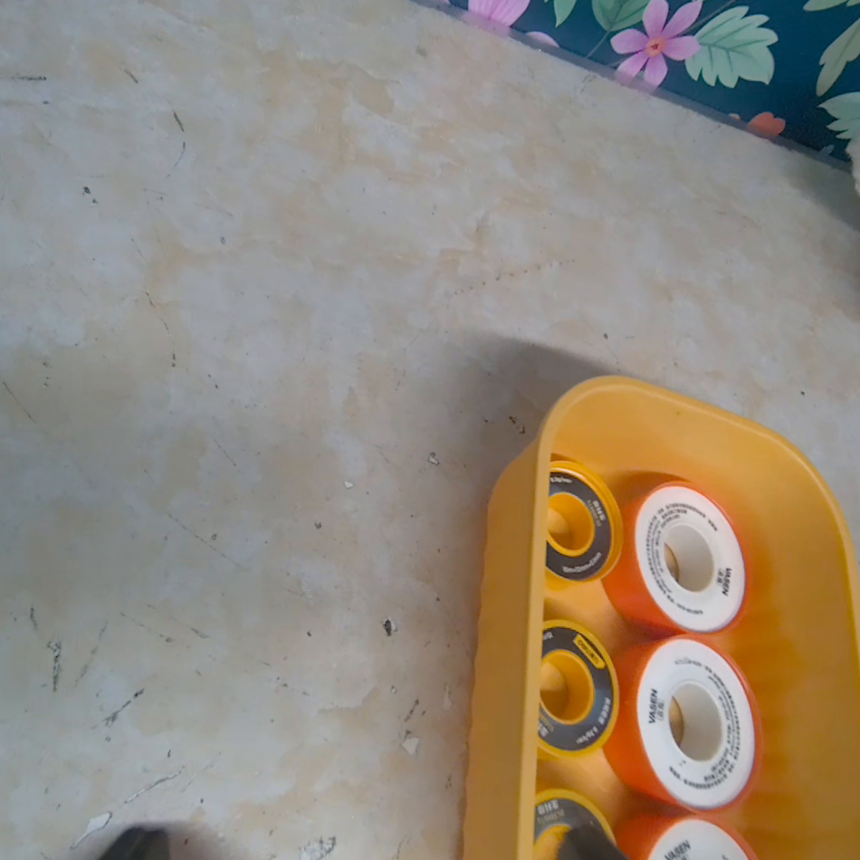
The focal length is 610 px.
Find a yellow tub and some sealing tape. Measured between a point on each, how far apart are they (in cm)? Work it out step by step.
Yellow tub: at (808, 812), depth ≈ 25.1 cm
Sealing tape: at (675, 586), depth ≈ 27.7 cm
Offset in the image plane ≈ 9.5 cm
Depth offset = 27.7 − 25.1 = 2.6 cm
Straight-line distance = √(offset in the image plane² + depth offset²) = √(9.5² + 2.6²) = 9.8 cm
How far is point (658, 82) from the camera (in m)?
0.463
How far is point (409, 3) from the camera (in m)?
0.380
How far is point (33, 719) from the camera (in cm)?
21.3
